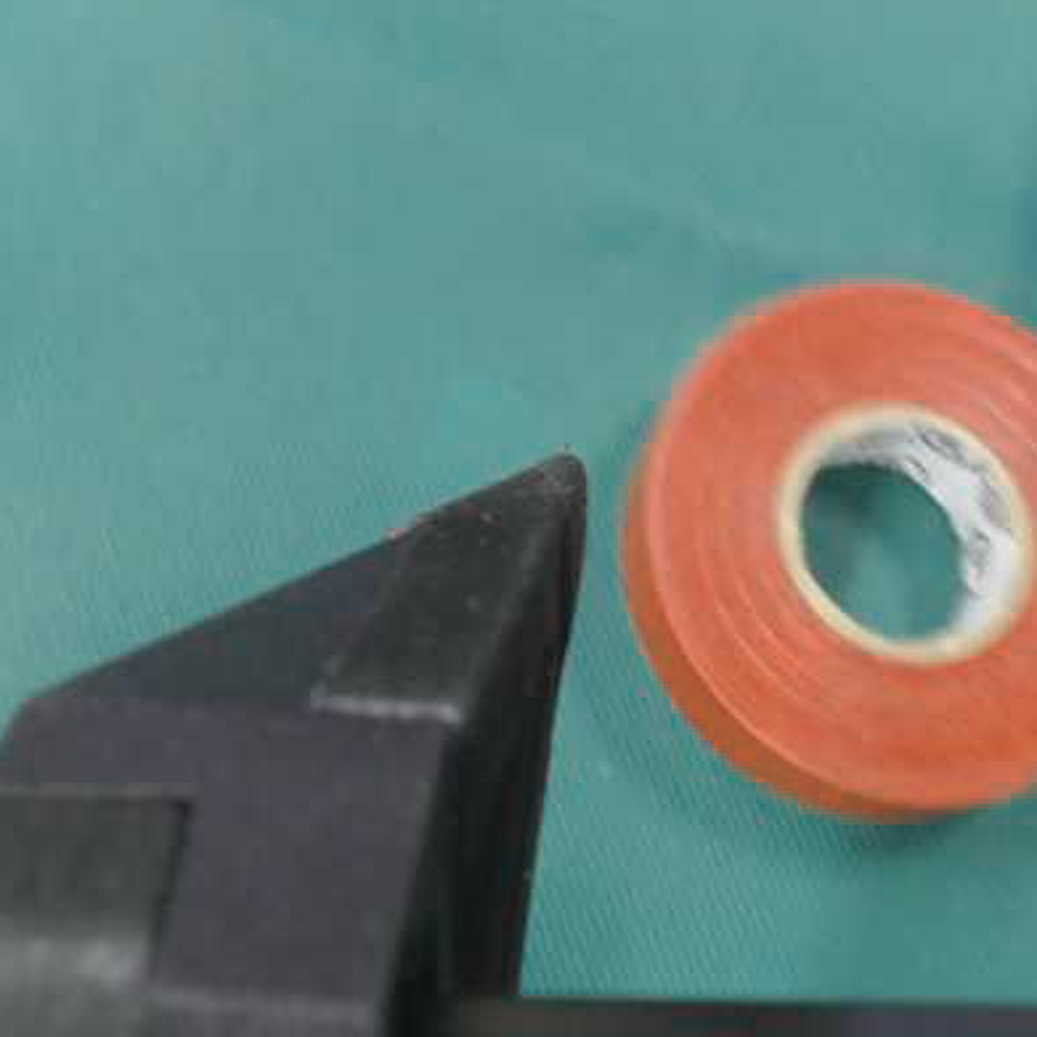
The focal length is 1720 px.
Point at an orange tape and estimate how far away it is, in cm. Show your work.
Location: (918, 380)
Edge pixels: (861, 285), (919, 815)
Span in the image = sqrt((919 - 861)^2 + (815 - 285)^2) = 533 px
Actual span ≈ 7.2 cm
Depth = focal length * actual span / span in the image = 1720 * 7.2 / 533 = 23.2 cm
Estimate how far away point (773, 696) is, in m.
0.222
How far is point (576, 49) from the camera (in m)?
0.275
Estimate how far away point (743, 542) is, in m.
0.228
